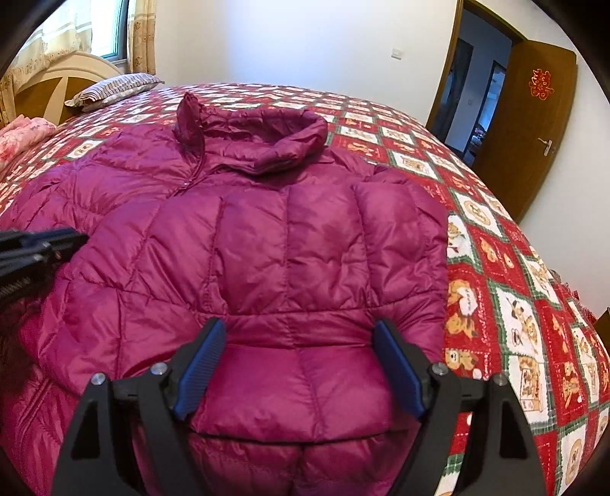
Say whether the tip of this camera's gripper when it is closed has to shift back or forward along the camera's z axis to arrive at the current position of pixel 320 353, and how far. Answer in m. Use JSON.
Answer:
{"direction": "back", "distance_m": 0.025}

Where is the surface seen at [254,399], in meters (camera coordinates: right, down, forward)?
(-0.017, 0.056, 0.081)

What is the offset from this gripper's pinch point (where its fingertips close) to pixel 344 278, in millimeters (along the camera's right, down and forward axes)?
(23, -27, -11)

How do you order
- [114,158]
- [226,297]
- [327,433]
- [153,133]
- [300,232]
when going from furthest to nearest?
[153,133] > [114,158] > [300,232] > [226,297] > [327,433]

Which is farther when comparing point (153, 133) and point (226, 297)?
point (153, 133)

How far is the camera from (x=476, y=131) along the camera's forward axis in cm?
267.1

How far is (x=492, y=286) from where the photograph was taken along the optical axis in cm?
16.5

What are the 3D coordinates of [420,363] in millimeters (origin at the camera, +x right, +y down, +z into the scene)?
(46, 39, 73)

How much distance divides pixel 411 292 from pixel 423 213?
0.068m

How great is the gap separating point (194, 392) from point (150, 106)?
864 mm

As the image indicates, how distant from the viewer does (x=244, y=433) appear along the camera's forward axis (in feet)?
0.233

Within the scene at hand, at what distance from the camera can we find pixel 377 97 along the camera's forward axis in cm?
158.8

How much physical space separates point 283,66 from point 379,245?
7.067ft

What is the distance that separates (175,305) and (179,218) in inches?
2.43

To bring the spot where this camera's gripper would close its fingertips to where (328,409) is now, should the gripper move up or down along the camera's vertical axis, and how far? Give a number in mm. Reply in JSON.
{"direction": "down", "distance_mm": 22}

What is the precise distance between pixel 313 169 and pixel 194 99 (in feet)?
0.523

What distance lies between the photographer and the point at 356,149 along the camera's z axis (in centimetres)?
33.4

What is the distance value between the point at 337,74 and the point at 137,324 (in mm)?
2179

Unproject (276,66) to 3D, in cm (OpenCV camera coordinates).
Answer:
(-17.9, -167.2, 149.8)

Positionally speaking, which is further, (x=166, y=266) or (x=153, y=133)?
(x=153, y=133)

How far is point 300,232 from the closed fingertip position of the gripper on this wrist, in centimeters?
5.3

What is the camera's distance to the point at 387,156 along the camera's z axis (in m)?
0.341

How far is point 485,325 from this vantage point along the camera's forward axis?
134 millimetres

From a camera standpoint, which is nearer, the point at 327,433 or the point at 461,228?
the point at 327,433

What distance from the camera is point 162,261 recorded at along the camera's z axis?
11.5 cm

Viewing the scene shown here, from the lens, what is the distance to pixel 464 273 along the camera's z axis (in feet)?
0.540

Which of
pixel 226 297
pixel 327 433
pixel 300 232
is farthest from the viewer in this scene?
pixel 300 232
